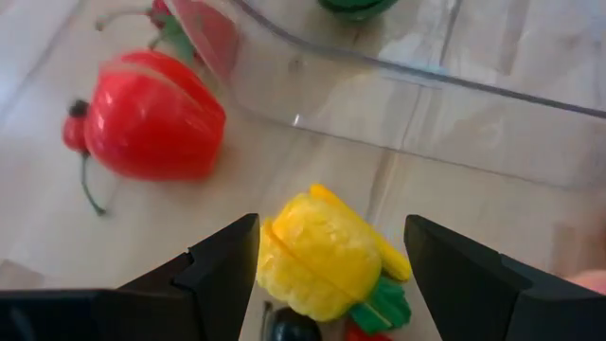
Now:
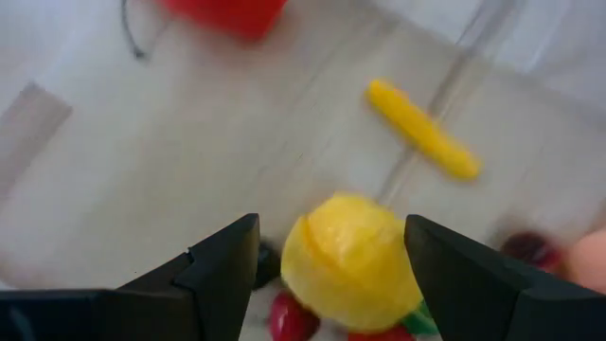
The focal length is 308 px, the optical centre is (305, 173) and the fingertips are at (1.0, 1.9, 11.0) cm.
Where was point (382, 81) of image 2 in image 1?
[321, 184]
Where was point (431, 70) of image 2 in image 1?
[362, 168]
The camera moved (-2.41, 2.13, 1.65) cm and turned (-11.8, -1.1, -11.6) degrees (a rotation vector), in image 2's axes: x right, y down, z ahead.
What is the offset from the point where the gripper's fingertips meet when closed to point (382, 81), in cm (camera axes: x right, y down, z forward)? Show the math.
Match in image 1: (321, 184)
Lens distortion: small
With the camera's turn undone = (321, 184) rotated by (11.8, 1.1, 11.6) degrees = (331, 124)
Parallax in x = 331 - 382 = -51 px
Pixels from centre = 331 - 305 = 26 px
Depth = (focal length · move right - pixels from centre · move ahead) / parallax = (308 · (-2.41) - 26 · 1.65) / (-51) = (-742.28 - 42.9) / (-51) = -785.18 / (-51) = 15.4 cm
Right of the camera = (x - centre x) · depth / focal length = (382 - 305) · 15.4 / 308 = 3.8 cm
Down from the camera = (y - centre y) · depth / focal length = (81 - 173) · 15.4 / 308 = -4.6 cm
Offset = (right, down, depth) - fingertips = (3.8, -4.6, 15.4) - (1.0, 1.9, 11.0) = (2.8, -6.5, 4.4) cm
Would the fingertips close on that exact spot? no
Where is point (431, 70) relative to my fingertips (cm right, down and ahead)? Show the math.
Match in image 1: (362, 168)
Lens distortion: small
With the camera's turn undone = (362, 168) rotated by (11.8, 1.1, 11.6) degrees = (376, 116)
Parallax in x = 376 - 431 = -55 px
Pixels from centre = 376 - 305 = 71 px
Depth = (focal length · move right - pixels from centre · move ahead) / parallax = (308 · (-2.41) - 71 · 1.65) / (-55) = (-742.28 - 117.15) / (-55) = -859.43 / (-55) = 15.6 cm
Right of the camera = (x - centre x) · depth / focal length = (431 - 305) · 15.6 / 308 = 6.4 cm
Down from the camera = (y - centre y) · depth / focal length = (70 - 173) · 15.6 / 308 = -5.2 cm
Offset = (right, down, depth) - fingertips = (6.4, -5.2, 15.6) - (1.0, 1.9, 11.0) = (5.4, -7.1, 4.6) cm
Would the fingertips close on that exact spot? no
